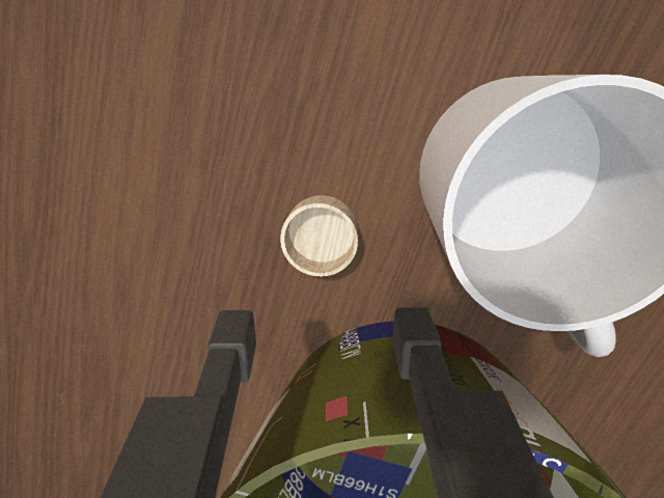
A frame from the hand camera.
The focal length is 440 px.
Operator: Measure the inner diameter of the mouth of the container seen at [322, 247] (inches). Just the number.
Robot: 1.2
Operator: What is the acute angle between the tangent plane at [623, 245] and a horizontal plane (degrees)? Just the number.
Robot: 90
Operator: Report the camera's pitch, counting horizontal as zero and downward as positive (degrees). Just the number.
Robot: 68
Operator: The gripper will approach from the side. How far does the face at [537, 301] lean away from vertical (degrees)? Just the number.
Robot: 0
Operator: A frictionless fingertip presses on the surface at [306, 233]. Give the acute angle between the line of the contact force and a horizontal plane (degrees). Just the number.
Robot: 90
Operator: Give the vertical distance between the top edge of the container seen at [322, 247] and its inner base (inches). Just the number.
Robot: 0.5
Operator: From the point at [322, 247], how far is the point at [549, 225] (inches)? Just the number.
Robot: 4.2
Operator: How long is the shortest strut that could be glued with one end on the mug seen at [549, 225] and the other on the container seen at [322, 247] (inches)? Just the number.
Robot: 1.3
